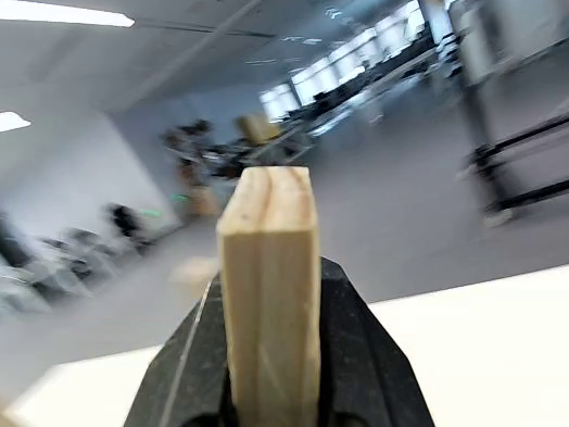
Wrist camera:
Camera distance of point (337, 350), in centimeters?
5.9 centimeters.
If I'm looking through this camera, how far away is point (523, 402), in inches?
10.8 inches.
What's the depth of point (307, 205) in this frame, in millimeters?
63 millimeters.
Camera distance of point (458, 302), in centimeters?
40.8 centimeters.
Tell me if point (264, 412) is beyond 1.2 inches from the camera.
Yes.
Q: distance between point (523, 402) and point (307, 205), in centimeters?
33.5 centimeters.
